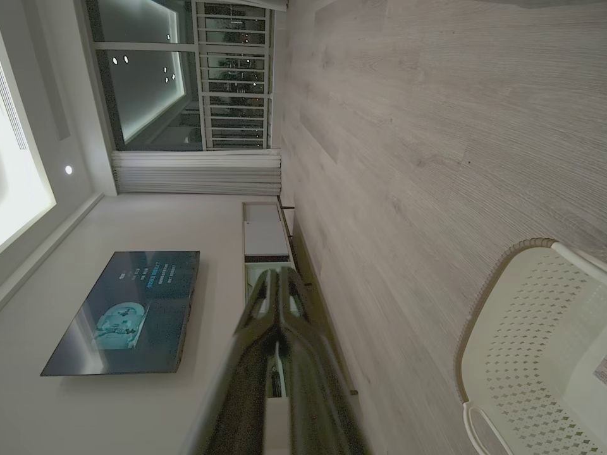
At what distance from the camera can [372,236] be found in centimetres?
127.6

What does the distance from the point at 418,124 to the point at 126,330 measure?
6.526ft

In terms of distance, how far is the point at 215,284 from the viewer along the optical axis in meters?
2.536

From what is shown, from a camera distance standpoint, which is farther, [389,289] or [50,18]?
[50,18]

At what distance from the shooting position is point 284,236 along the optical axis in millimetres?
2491

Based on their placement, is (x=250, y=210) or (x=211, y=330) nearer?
(x=211, y=330)

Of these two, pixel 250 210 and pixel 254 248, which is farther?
pixel 250 210

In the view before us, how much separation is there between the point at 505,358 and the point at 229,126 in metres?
4.323

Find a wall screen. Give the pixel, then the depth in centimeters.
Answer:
(124, 309), 206.6 centimeters

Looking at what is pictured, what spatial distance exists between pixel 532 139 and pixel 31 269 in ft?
10.957

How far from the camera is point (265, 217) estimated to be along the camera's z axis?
2748mm

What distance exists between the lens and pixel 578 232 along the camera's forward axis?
19.70 inches

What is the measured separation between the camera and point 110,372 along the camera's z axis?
1.635 metres

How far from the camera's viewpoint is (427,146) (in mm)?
891

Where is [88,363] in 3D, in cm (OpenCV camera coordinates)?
(-121.6, 77.6, 167.4)

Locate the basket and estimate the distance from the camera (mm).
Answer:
(530,304), 484 mm

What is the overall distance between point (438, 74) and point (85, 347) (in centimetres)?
219.5

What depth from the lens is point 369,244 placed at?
51.94 inches

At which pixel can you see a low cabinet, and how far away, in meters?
(262, 233), 2.492 meters

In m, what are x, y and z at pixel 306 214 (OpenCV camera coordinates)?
(0.020, -0.102, 2.608)
